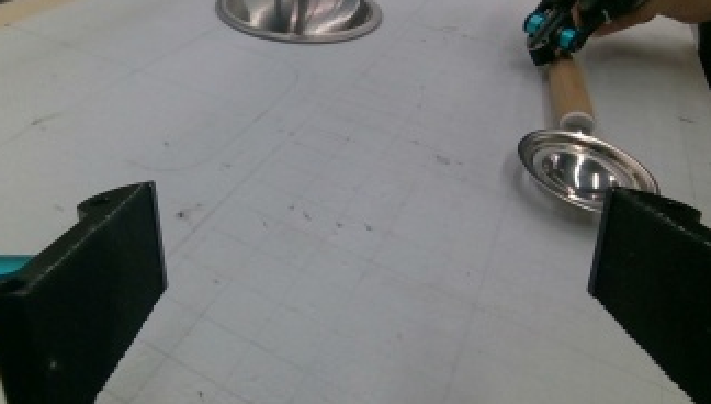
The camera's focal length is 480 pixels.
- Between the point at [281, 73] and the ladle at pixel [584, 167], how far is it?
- approx 0.203 metres
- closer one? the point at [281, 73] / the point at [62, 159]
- That would be the point at [62, 159].
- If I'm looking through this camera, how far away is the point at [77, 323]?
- About 0.066 metres from the camera.
